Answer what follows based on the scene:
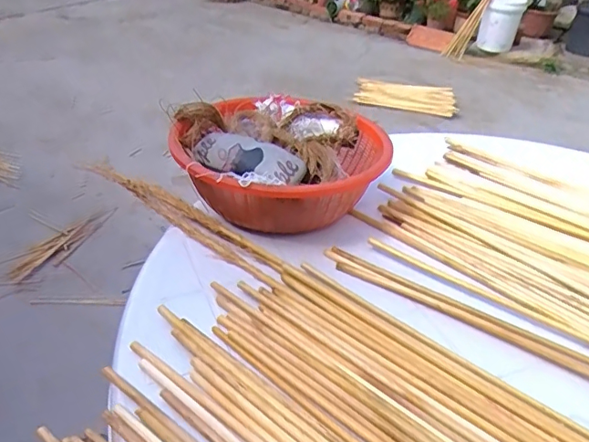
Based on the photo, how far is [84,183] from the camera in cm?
193.4

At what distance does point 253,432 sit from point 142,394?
0.095 meters

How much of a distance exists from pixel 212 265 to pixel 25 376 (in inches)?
36.37

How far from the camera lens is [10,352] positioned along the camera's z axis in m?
1.275

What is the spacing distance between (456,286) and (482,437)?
0.569 feet

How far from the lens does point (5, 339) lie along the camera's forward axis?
1.300 meters

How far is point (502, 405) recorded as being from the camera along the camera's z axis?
42.9 cm

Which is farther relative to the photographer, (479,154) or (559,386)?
(479,154)

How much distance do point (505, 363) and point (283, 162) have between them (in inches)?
11.61

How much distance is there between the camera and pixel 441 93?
98.04 inches

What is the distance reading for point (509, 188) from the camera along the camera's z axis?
72.4 cm

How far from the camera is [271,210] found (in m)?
0.560

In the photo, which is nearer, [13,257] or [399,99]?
[13,257]

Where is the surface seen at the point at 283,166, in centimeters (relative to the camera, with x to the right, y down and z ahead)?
(-1.2, -5.8, 55.5)

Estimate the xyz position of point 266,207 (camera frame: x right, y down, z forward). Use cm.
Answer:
(-3.0, -1.4, 55.6)

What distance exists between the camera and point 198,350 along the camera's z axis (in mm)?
452

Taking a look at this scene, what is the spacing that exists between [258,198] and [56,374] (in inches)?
38.42

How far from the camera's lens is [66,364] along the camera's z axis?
1.282m

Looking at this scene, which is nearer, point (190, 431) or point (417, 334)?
point (190, 431)

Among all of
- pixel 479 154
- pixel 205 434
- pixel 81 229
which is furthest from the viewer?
pixel 81 229

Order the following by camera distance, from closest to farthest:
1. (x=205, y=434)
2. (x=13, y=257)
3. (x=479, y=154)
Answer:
(x=205, y=434) < (x=479, y=154) < (x=13, y=257)

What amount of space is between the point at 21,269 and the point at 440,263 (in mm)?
1360

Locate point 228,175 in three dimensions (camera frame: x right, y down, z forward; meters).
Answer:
(-0.070, -0.048, 0.545)
